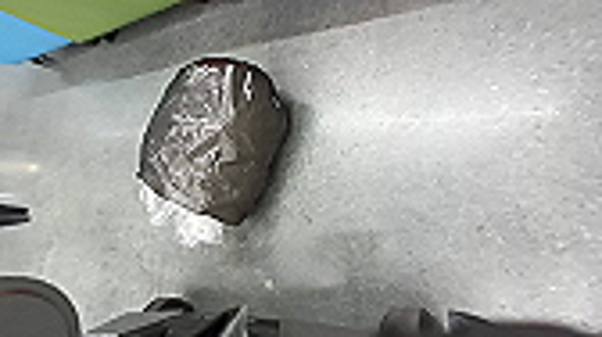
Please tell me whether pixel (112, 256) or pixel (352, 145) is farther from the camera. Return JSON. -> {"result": "pixel (112, 256)"}
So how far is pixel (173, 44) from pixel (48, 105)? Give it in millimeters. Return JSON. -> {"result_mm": 849}
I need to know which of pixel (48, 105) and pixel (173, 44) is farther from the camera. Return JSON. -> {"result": "pixel (48, 105)"}
